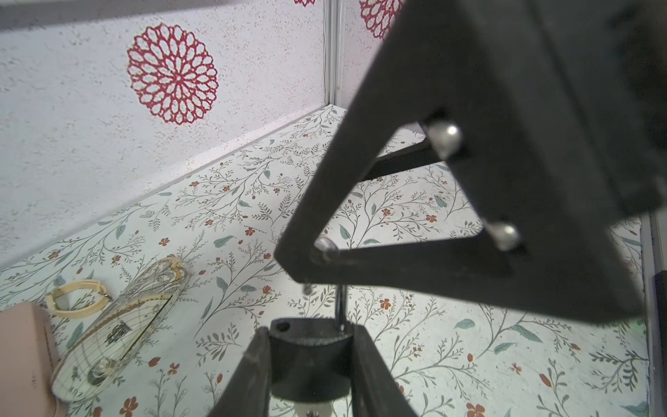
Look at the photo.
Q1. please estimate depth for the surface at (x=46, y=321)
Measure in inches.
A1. 11.4

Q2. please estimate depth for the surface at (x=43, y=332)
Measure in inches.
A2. 10.8

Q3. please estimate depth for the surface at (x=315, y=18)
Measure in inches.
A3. 25.5

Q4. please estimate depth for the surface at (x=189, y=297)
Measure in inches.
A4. 12.7

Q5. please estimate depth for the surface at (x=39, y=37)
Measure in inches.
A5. 13.1

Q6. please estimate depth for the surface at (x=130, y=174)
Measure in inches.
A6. 19.1

